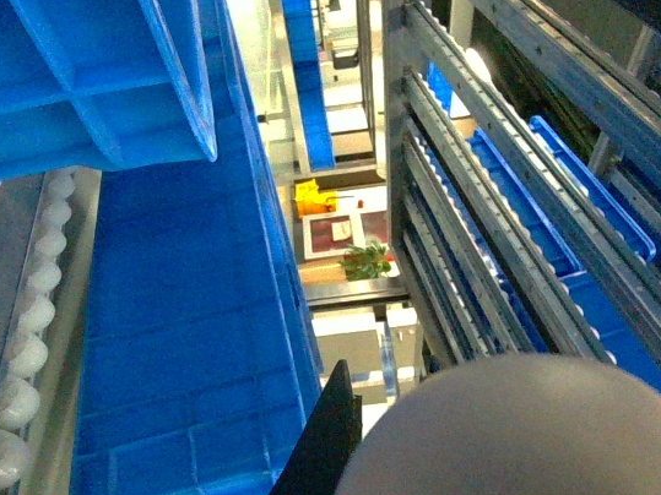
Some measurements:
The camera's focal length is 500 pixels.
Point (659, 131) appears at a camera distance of 16.4 inches.
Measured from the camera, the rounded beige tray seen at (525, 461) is 2.7 inches away.
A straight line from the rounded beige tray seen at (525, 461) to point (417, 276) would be 47.6 inches long.
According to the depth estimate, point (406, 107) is 42.0 inches from the camera.
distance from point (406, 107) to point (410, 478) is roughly 41.7 inches
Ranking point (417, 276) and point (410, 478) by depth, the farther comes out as point (417, 276).
